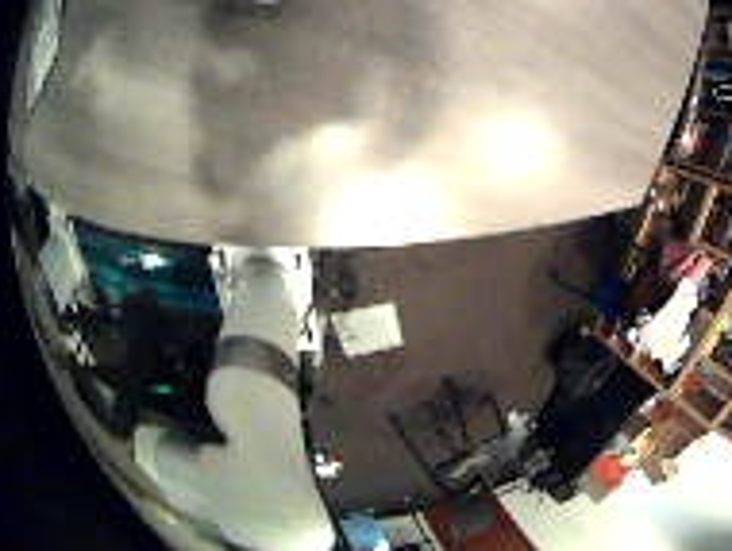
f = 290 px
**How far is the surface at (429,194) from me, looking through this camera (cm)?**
28.6 centimeters or so.

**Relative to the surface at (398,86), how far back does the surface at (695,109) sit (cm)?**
48.8 centimeters farther.

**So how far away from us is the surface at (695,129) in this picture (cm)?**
Maybe 76.2 centimeters.

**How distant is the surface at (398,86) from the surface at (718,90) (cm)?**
approx 213.7 centimeters

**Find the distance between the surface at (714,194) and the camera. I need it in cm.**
It's roughly 76.5 centimeters from the lens.

